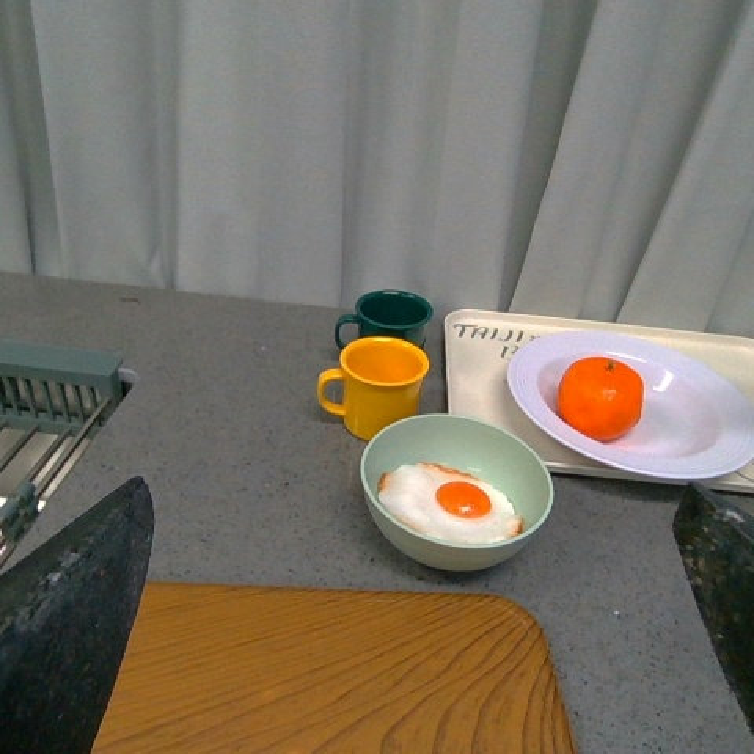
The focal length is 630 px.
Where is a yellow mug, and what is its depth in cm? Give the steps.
Pixel: (376, 382)
Edge pixels: (344, 419), (414, 344)
Apparent span = √((414 - 344)² + (419 - 344)²) = 103 px
Actual span ≈ 9.0 cm
Depth = focal length × actual span / apparent span = 630 × 9.0 / 103 = 55.0 cm
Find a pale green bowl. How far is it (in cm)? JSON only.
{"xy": [478, 553], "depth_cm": 39.1}
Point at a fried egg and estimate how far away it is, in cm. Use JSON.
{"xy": [454, 500], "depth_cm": 45.5}
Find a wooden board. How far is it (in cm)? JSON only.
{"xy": [322, 677], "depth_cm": 34.8}
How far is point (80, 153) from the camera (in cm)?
68.9
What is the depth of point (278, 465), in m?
0.52
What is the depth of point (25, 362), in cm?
62.3
